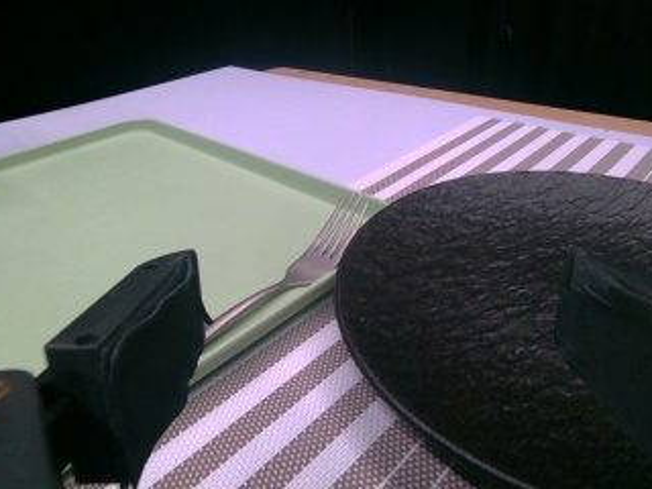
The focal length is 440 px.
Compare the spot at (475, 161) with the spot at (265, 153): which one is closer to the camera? the spot at (475, 161)
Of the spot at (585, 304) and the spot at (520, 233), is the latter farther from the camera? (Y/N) Y
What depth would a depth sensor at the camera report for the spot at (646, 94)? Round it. around 147 cm
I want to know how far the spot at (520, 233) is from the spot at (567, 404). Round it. around 11 cm
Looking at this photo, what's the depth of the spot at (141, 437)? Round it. around 7 cm
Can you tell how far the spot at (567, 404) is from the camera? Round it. around 15 cm
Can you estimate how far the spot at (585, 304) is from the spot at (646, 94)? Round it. around 182 cm
